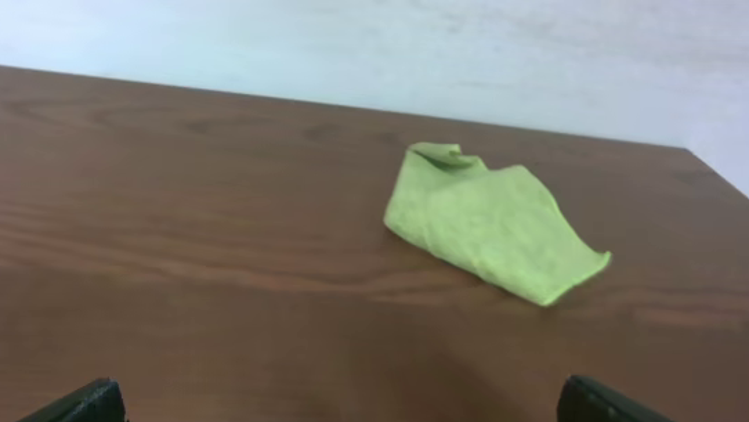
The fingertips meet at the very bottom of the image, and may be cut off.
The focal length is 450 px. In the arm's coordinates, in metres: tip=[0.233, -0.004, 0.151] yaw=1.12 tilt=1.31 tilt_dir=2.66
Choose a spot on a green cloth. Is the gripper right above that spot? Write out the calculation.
Green cloth: pixel (478, 213)
Going straight down, the gripper lands: below the picture
Offset right in the picture ≈ 0.140 m
Offset up in the picture ≈ 0.275 m
Picture right, in the arm's axes = (cos(yaw), sin(yaw)) = (cos(1.12), sin(1.12)) = (0.436, 0.900)
Picture up, in the arm's axes = (-sin(yaw), cos(yaw)) = (-0.900, 0.436)
Move = offset right × picture right + offset up × picture up = 0.140 × (0.436, 0.900) + 0.275 × (-0.900, 0.436) = (-0.186, 0.246) m
New position = tip + move = (0.233, -0.004) + (-0.186, 0.246) = (0.047, 0.242) m
Length of the move = √((-0.186)² + 0.246²) = 0.308 m
Lined up (within 0.02 m)? 0.308 ≥ 0.02, so no
